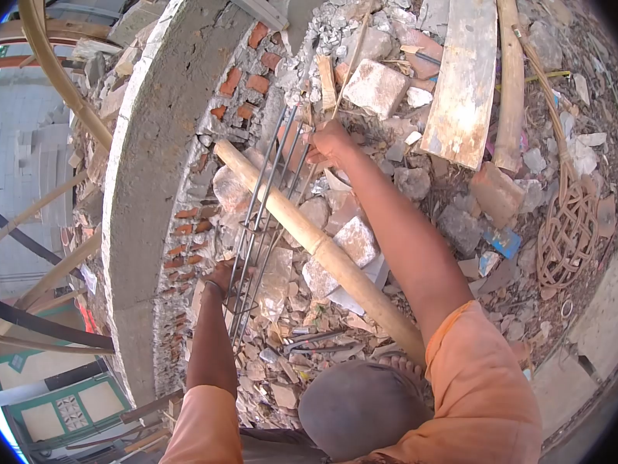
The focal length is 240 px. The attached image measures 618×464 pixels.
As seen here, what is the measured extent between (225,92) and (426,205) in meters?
0.495

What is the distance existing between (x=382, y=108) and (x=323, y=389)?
1.463ft

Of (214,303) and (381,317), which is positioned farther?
(214,303)

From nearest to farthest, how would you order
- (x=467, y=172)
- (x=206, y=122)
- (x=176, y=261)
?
(x=467, y=172), (x=206, y=122), (x=176, y=261)

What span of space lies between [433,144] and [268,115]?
39.6cm

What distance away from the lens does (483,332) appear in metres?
0.177

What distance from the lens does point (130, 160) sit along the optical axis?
35.4 centimetres

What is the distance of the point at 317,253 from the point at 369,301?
11.8 cm

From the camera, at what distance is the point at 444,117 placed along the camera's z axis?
34.5cm

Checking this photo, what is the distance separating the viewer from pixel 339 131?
390mm

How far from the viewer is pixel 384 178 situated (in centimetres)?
33.4

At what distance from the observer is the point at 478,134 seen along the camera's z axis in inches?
11.99

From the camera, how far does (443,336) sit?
0.196 metres

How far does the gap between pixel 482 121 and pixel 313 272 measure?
1.374 ft

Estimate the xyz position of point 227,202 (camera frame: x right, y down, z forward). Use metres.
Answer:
(-0.177, -0.064, 0.492)

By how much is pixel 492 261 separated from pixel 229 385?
1.846 feet

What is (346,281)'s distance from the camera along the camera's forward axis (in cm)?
38.0

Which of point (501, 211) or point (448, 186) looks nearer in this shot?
point (501, 211)

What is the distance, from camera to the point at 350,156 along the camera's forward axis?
14.38 inches

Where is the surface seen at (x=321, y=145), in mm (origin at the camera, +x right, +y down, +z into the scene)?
(22, -153, 400)

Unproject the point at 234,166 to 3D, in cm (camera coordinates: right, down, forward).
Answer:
(-16.1, -14.2, 48.1)

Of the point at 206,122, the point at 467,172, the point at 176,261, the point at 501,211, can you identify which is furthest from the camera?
the point at 176,261

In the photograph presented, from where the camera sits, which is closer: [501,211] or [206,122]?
[501,211]
